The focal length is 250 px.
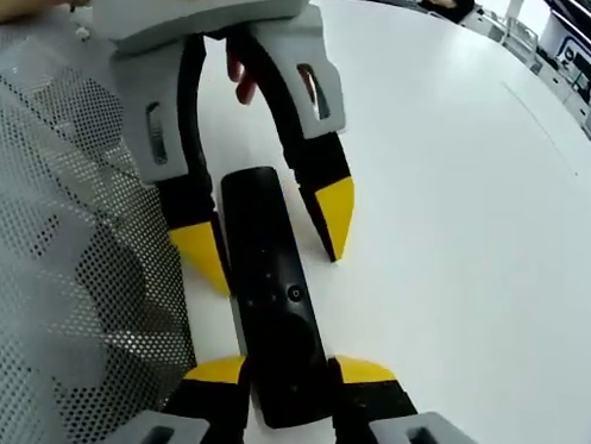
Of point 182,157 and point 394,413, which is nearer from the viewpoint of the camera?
point 394,413

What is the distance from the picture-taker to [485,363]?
4.60 inches

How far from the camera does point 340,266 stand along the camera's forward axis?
151 millimetres

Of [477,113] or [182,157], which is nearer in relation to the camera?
[182,157]

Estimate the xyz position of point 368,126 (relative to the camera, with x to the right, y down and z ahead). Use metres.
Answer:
(0.066, -0.088, 0.211)

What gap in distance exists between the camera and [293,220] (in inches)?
6.48

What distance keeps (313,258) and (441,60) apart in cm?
43.3

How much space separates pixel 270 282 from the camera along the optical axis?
0.13m

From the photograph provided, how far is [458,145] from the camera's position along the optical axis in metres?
0.21

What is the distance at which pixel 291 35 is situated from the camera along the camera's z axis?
84 millimetres

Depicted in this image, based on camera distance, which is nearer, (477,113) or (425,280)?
(425,280)

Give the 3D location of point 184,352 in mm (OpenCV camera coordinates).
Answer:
(-68, 78, 127)

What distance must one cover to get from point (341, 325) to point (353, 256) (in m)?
0.04

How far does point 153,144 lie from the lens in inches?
3.59

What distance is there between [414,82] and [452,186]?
16.9cm

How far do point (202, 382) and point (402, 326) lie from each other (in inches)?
4.59

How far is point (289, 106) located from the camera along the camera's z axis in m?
0.10
